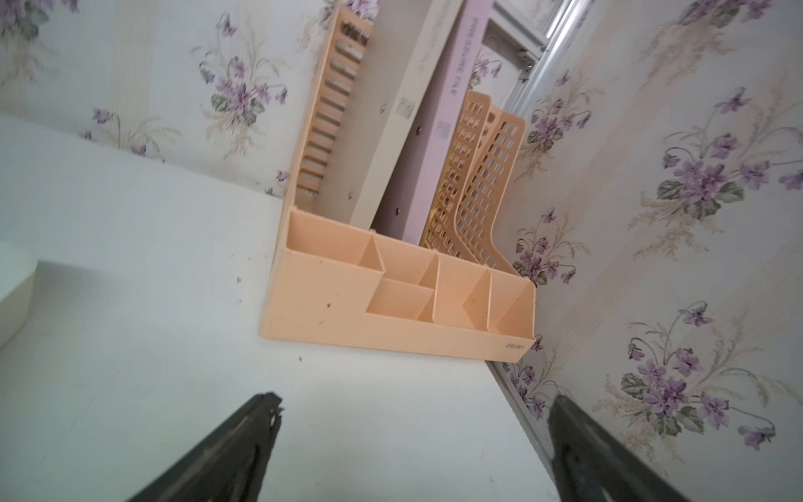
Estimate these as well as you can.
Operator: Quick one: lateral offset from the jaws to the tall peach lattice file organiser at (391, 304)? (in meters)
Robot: left by 0.014 m
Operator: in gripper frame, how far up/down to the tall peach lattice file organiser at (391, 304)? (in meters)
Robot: down by 0.096 m
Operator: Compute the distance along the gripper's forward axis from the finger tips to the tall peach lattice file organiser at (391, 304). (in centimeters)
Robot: 18.3 cm
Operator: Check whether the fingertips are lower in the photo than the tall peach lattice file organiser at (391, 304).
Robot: yes
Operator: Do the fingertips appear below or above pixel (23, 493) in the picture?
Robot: above
